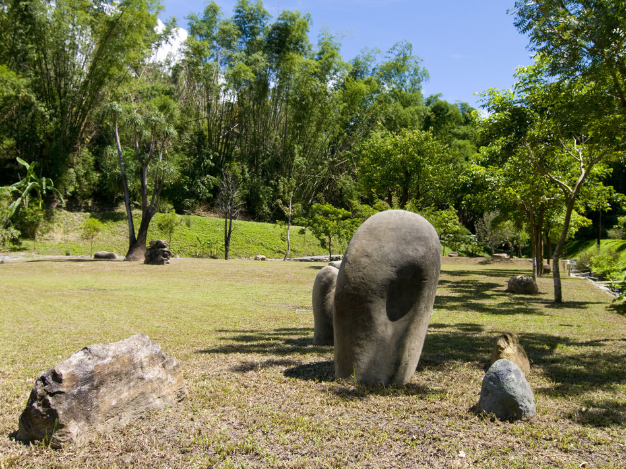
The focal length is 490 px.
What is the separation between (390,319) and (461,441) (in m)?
1.41

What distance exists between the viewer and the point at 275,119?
3811 cm

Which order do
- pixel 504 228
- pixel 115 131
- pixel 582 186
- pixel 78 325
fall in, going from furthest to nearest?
pixel 504 228 → pixel 115 131 → pixel 582 186 → pixel 78 325

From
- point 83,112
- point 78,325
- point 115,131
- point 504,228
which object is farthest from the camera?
point 504,228

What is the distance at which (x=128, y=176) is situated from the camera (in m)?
29.9

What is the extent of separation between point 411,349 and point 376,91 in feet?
122

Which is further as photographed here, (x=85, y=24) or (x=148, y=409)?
(x=85, y=24)

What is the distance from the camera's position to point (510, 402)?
404 cm

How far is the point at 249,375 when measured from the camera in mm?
5249

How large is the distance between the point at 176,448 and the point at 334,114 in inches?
1453

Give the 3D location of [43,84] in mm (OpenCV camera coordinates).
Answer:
(-16064, -8958, 29160)

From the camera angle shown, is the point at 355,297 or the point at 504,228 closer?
the point at 355,297

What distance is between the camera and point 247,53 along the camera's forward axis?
3722 cm

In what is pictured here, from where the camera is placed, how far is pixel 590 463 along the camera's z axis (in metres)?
3.31

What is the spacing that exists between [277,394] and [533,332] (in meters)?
5.63

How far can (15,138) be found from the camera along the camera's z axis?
29.5 metres

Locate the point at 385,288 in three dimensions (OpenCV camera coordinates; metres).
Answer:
(0.70, 0.52, 4.78)

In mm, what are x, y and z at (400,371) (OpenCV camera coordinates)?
(866, 1362, 4932)

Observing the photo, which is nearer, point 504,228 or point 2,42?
point 2,42

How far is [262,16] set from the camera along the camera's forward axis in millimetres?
37151

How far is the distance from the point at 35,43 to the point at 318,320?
28.5 meters

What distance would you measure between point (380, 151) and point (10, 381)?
67.1 feet

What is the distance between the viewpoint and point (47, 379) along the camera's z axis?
3495 millimetres
